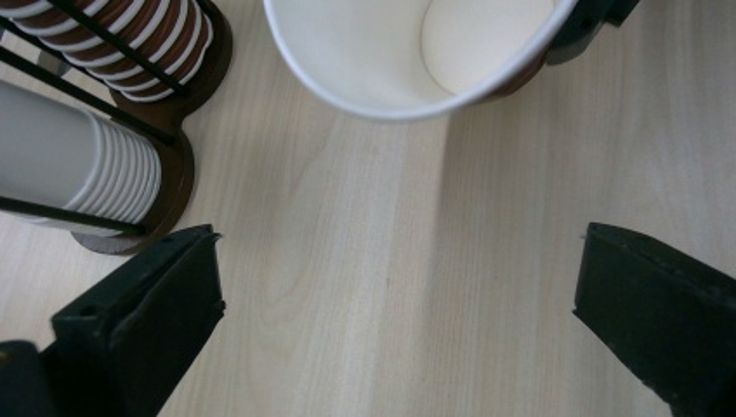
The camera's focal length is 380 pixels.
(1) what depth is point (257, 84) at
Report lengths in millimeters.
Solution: 269 millimeters.
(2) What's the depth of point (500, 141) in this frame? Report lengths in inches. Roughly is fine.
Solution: Looks like 9 inches.
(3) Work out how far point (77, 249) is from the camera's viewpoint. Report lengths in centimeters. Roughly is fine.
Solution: Approximately 28 centimeters.
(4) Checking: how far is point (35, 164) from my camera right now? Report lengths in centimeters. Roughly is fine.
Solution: Around 19 centimeters.
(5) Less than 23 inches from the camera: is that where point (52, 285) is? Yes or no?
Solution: Yes.
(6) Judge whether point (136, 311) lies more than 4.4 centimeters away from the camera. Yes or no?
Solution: Yes.
